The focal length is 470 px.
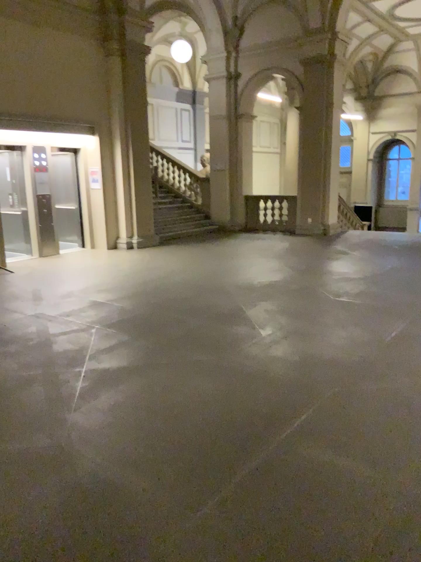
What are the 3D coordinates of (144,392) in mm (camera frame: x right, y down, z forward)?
(-473, 860, 3412)

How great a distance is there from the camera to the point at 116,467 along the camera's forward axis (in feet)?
8.34

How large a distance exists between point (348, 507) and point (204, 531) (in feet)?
2.26

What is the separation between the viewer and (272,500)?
2.26 metres

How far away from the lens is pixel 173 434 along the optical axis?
286cm

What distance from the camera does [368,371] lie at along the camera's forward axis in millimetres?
3717

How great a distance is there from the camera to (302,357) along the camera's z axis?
13.1 feet

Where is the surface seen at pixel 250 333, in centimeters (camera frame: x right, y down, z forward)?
(40, 58, 462)

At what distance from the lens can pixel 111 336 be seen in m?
4.61

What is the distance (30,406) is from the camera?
3234mm

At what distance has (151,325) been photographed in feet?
16.2

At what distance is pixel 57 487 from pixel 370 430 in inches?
71.7

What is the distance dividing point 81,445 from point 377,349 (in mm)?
2681

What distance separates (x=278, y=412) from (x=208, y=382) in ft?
2.23

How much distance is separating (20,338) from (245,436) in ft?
8.99

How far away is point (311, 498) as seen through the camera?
2264mm

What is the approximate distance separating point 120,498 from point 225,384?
4.57ft

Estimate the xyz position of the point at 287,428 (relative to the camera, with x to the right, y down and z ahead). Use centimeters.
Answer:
(48, 95, 290)
